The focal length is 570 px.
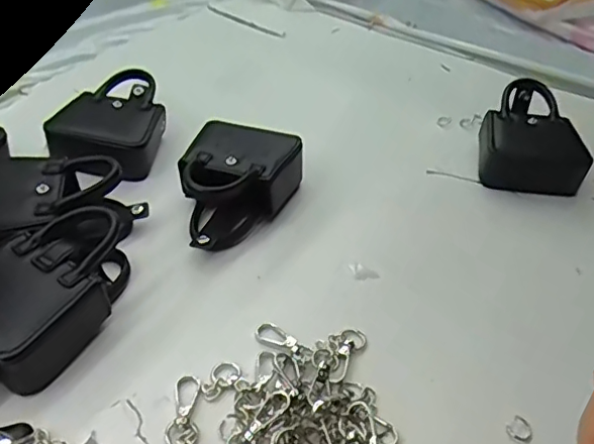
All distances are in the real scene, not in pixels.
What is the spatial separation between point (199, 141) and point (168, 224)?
63 millimetres

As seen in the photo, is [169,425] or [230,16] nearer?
[169,425]

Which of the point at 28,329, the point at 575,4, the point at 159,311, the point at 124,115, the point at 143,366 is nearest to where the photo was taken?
the point at 28,329

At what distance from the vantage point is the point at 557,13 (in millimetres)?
656

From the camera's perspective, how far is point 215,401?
0.296 m

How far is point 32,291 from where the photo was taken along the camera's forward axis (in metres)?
0.297

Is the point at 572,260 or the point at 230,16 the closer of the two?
the point at 572,260

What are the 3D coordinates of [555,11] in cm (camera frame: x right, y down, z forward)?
(29.3, -23.9, 64.8)

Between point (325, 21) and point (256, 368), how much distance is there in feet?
1.528

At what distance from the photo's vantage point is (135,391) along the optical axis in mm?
298

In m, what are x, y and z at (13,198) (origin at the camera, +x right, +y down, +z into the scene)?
(-0.173, -0.015, 0.350)

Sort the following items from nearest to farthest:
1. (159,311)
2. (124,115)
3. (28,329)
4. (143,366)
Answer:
(28,329) → (143,366) → (159,311) → (124,115)

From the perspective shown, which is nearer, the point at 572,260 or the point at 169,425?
the point at 169,425

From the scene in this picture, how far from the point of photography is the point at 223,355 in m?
0.316

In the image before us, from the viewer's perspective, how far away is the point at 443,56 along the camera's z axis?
59.9 cm

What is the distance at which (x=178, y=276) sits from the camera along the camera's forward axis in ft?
1.179

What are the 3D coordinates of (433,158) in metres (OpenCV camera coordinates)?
(0.120, -0.055, 0.500)

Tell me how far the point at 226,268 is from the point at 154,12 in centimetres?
39.5

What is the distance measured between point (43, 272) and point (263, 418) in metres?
0.140

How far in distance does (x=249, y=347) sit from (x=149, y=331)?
0.059 metres

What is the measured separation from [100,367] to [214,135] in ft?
0.595

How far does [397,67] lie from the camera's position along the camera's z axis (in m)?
0.587

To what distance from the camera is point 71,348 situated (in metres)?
0.299
